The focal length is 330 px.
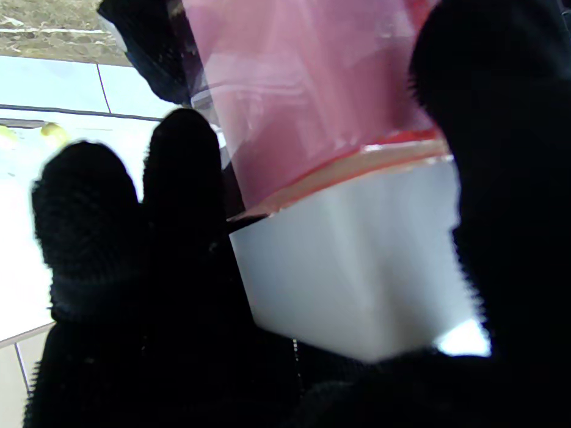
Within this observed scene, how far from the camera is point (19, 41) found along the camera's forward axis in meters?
0.380

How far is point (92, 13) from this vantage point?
1.210 ft

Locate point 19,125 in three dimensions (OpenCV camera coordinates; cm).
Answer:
(-40.9, -13.6, 48.3)

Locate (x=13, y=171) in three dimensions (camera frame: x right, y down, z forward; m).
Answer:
(-0.400, -0.063, 0.462)

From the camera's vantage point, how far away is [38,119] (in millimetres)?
506

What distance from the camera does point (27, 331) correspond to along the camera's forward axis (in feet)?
1.404

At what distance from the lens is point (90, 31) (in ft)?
1.315

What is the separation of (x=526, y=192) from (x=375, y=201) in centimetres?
2.6

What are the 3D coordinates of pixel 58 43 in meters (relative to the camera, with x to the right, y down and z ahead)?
(-0.290, -0.219, 0.405)

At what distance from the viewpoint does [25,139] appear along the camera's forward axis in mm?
486

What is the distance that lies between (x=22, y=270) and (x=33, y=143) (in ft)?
0.648

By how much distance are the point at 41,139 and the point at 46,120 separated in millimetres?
36

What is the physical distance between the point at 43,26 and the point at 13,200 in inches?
9.60

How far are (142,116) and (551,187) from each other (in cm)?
70.8

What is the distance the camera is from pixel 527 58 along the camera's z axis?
5.6 cm

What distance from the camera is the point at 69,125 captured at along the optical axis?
21.30 inches

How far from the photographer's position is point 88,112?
0.570 meters

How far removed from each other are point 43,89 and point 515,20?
65.5 cm
